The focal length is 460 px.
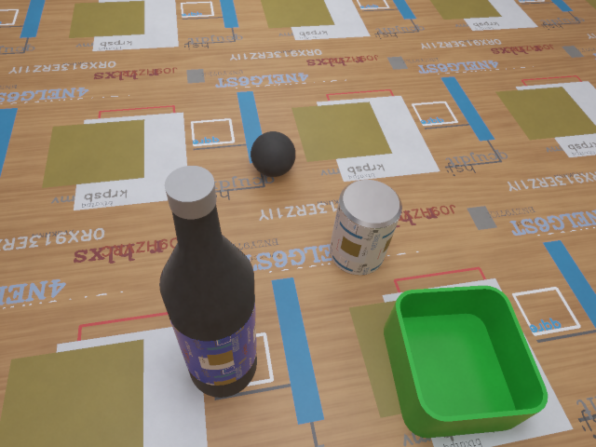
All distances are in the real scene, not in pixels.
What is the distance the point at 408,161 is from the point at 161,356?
466mm

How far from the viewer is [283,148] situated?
25.78 inches

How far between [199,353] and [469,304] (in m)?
0.33

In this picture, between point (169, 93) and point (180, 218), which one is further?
point (169, 93)

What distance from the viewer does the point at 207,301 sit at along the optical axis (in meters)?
0.34

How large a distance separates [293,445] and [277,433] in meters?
0.02

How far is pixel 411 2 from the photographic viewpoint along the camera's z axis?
1.05m

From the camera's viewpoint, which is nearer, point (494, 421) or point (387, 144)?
point (494, 421)

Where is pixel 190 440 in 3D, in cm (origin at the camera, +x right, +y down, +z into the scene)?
(-11.0, 22.2, 47.3)

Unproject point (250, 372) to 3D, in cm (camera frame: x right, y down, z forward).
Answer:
(-5.0, 15.9, 49.4)

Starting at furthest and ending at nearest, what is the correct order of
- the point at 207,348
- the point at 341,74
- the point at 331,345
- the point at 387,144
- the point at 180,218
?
the point at 341,74, the point at 387,144, the point at 331,345, the point at 207,348, the point at 180,218

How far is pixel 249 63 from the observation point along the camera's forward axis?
874 millimetres

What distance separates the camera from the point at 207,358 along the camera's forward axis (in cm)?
41.3

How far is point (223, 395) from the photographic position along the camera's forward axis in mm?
495

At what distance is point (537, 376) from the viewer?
468 millimetres

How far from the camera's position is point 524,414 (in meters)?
0.45

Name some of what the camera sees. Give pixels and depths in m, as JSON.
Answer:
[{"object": "bottle", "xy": [209, 290], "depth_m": 0.339}, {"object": "can", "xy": [364, 226], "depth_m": 0.520}, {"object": "bin", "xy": [461, 362], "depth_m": 0.537}, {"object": "ball", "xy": [273, 154], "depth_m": 0.651}]

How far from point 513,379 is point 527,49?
737 mm
